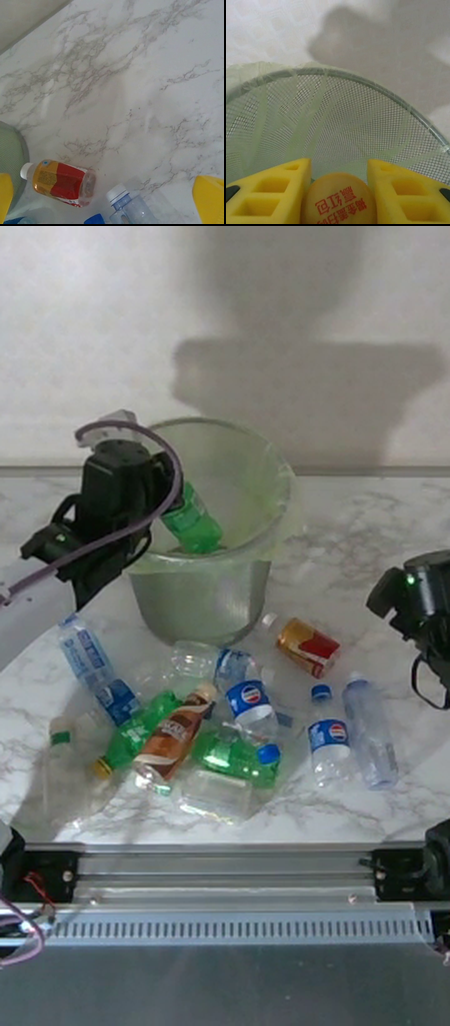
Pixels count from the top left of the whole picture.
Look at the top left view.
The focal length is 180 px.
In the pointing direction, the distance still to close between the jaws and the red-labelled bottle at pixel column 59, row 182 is 14.0 cm.
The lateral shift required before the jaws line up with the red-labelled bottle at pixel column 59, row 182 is 6.6 cm left.
